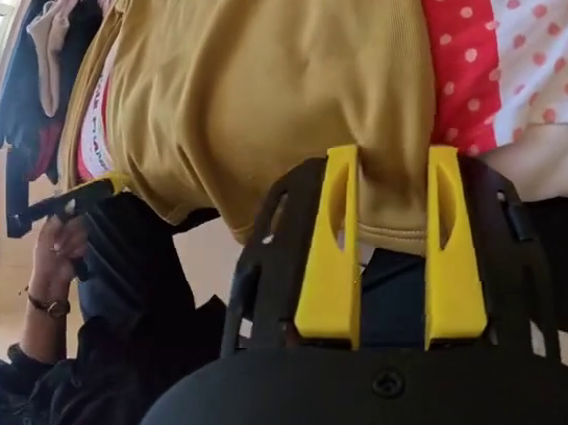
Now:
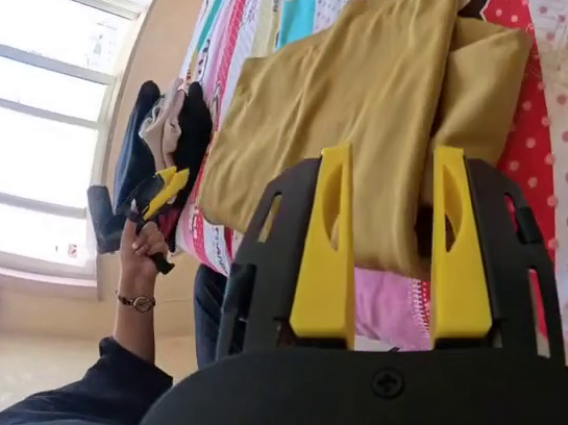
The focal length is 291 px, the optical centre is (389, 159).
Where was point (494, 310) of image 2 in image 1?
on the gripper
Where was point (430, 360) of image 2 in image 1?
on the gripper
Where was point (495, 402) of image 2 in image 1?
on the gripper
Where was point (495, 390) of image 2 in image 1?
on the gripper
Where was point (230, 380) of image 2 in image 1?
on the gripper
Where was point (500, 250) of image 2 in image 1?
on the gripper
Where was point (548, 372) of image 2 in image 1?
on the gripper
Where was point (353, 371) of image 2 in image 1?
on the gripper
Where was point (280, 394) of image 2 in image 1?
on the gripper
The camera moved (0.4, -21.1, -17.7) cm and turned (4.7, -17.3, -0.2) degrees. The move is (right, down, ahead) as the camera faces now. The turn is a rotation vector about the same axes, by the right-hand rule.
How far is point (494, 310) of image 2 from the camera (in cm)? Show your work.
Match in image 1: it moves with the camera, so can't triangulate
Depth by eye ≈ 6.2 cm
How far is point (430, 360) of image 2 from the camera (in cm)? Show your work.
Match in image 1: it moves with the camera, so can't triangulate
Depth by eye ≈ 4.8 cm
